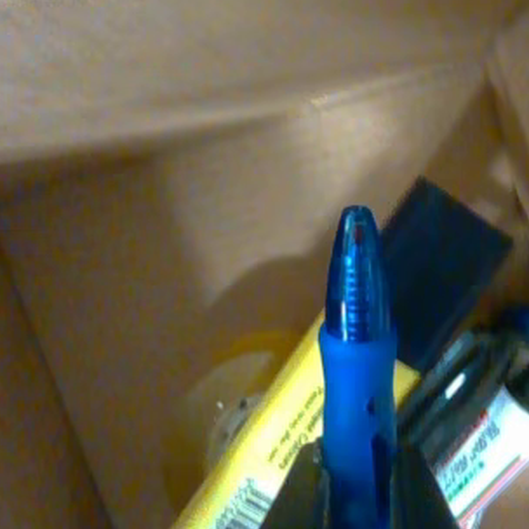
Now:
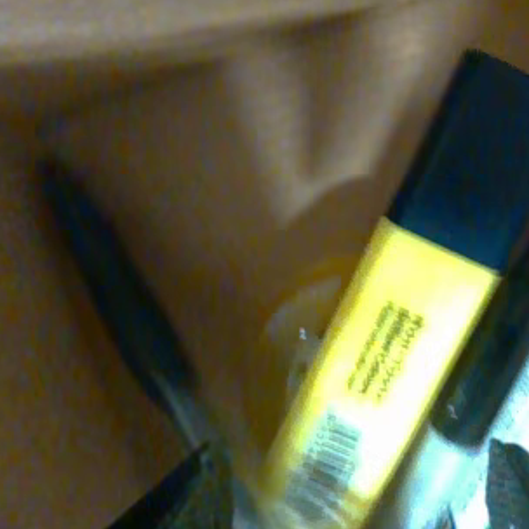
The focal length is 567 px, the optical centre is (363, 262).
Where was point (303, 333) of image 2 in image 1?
[225, 404]
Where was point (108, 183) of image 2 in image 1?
[49, 260]
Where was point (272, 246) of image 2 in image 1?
[201, 320]
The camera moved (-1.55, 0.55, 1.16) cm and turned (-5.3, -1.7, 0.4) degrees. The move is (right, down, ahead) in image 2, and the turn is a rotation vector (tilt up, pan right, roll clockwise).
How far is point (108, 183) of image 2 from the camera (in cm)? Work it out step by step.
Same point in image 1: (49, 260)
Lens distortion: small
With the camera's turn undone = (49, 260) rotated by (5.3, 1.7, -0.4) degrees = (69, 210)
Disparity in x = 69 - 108 = -39 px
Pixels from centre = 69 - 363 = -294 px
Depth = (focal length * move right - pixels from centre * move ahead) / disparity = (567 * (-1.55) - (-294) * 1.16) / (-39) = (-878.85 - (-341.04)) / (-39) = -537.81 / (-39) = 13.8 cm
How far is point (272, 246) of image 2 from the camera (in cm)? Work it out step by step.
Same point in image 1: (201, 320)
Lens distortion: small
With the camera's turn undone = (201, 320) rotated by (5.3, 1.7, -0.4) degrees = (220, 268)
Disparity in x = 220 - 272 = -52 px
Pixels from centre = 220 - 363 = -143 px
Depth = (focal length * move right - pixels from centre * move ahead) / disparity = (567 * (-1.55) - (-143) * 1.16) / (-52) = (-878.85 - (-165.88)) / (-52) = -712.97 / (-52) = 13.7 cm
